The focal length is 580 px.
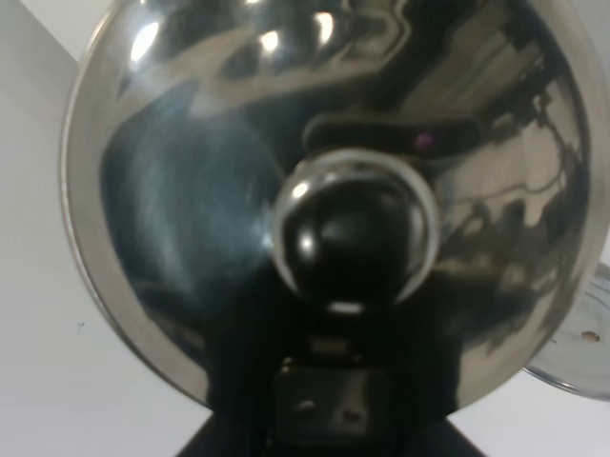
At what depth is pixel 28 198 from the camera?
46.8cm

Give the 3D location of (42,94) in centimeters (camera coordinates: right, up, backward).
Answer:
(-21.1, 10.5, -47.2)

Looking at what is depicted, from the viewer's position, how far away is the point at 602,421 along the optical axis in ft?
1.107

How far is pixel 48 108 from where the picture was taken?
0.475 m

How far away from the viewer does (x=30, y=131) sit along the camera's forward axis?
0.471 meters

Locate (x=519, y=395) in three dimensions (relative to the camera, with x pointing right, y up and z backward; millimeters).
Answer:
(139, -110, -377)

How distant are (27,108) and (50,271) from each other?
5.24 inches

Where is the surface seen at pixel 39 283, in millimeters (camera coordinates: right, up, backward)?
(-211, -46, -467)

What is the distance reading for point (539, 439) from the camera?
405 millimetres

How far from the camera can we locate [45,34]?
414mm

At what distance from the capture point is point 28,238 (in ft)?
1.524

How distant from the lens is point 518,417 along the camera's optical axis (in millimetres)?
402

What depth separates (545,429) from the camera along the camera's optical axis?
0.390 meters
